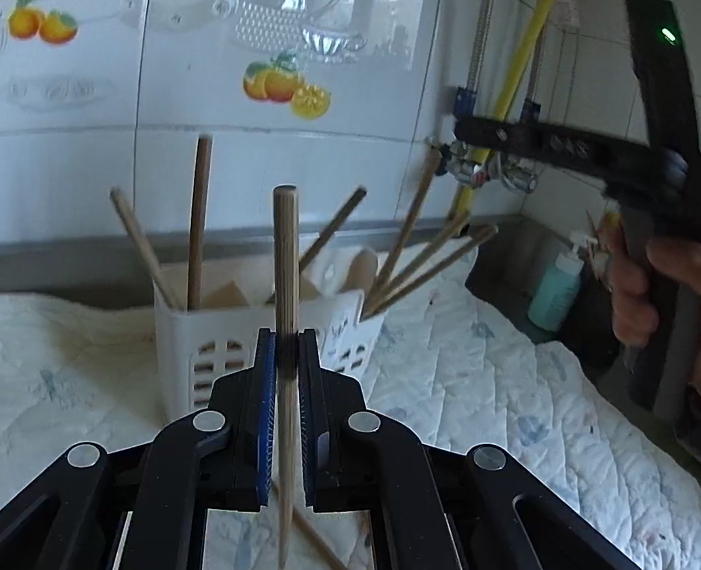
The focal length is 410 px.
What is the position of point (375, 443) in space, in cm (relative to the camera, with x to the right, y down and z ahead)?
(0.6, 3.2, 7.8)

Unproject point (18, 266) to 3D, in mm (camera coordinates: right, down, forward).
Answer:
(-302, -8, 282)

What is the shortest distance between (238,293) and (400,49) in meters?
0.331

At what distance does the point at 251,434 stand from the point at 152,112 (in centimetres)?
33.2

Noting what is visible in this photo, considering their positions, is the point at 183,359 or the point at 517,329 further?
the point at 517,329

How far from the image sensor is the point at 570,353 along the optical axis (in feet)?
1.667

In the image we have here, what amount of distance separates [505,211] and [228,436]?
695 millimetres

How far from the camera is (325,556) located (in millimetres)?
249

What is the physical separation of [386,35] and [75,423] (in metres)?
0.501

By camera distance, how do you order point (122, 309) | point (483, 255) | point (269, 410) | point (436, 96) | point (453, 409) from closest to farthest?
point (269, 410)
point (122, 309)
point (453, 409)
point (436, 96)
point (483, 255)

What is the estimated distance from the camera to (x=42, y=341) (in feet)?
1.021

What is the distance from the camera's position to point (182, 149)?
343 millimetres

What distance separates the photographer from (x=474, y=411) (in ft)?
1.364

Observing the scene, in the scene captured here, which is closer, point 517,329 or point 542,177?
point 517,329

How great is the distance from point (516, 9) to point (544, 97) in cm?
17.8

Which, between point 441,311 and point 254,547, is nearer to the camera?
point 254,547

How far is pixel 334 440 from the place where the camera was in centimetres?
8.2

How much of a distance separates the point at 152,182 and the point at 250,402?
12.86 inches

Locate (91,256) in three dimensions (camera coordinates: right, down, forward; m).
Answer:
(-0.240, -0.022, 0.324)

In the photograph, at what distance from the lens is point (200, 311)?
0.241m

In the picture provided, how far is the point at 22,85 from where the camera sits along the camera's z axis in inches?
8.84

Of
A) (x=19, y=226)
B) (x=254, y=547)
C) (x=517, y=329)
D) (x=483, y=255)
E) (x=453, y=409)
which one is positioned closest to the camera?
(x=254, y=547)

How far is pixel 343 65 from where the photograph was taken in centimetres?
38.5
